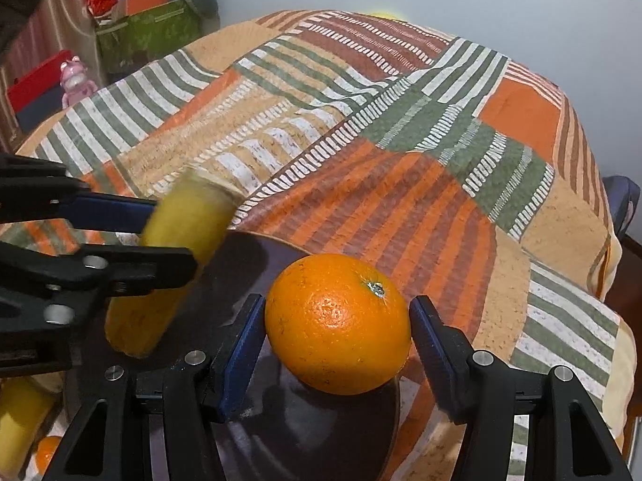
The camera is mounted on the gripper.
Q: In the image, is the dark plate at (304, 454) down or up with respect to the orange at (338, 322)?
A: down
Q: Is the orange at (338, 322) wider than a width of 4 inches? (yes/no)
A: no
